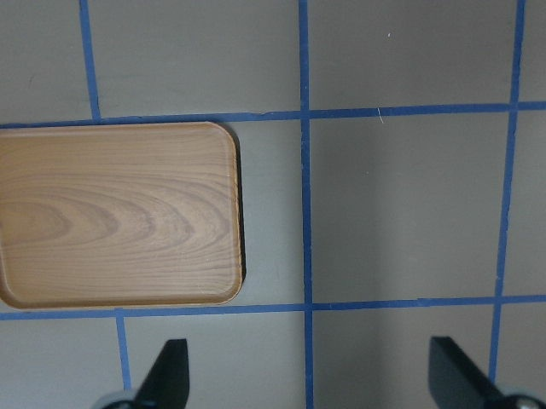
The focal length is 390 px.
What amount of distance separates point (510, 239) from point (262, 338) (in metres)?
0.334

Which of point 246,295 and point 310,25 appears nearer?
point 310,25

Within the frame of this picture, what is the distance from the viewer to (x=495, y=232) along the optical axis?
1.582 ft

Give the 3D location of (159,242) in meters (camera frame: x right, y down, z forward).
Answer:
(-0.143, 0.047, 0.484)

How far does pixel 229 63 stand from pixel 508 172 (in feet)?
1.156

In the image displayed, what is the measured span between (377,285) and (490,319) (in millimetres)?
155

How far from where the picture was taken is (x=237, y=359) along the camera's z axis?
51.6 cm

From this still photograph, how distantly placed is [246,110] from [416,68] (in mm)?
199

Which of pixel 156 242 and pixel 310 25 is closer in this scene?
pixel 310 25

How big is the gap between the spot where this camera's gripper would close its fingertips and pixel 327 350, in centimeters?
38.1

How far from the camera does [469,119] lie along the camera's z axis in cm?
45.7

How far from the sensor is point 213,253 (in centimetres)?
48.5

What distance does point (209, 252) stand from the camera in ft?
1.592

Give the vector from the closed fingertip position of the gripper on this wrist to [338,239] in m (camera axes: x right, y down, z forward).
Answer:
(0.064, -0.015, 0.324)

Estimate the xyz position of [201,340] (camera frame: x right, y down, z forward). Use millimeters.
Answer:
(-97, 177, 511)

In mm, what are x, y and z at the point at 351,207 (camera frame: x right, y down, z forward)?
(90, 4, 477)

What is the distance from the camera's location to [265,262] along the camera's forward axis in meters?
0.490

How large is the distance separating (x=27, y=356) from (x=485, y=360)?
23.66 inches

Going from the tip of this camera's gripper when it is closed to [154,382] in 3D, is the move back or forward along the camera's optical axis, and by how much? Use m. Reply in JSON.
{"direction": "back", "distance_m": 0.044}

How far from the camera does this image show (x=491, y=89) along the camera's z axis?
1.477ft

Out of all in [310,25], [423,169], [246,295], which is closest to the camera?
[310,25]

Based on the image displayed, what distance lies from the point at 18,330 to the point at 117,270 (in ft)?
0.520

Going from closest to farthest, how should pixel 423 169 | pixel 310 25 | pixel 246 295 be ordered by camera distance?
pixel 310 25 < pixel 423 169 < pixel 246 295

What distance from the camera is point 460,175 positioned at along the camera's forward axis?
46.9 centimetres

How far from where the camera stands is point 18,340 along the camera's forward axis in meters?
0.510

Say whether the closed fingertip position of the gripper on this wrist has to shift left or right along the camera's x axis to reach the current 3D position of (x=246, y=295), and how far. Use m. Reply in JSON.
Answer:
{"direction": "left", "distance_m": 0.051}

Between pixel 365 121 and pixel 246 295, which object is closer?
pixel 365 121
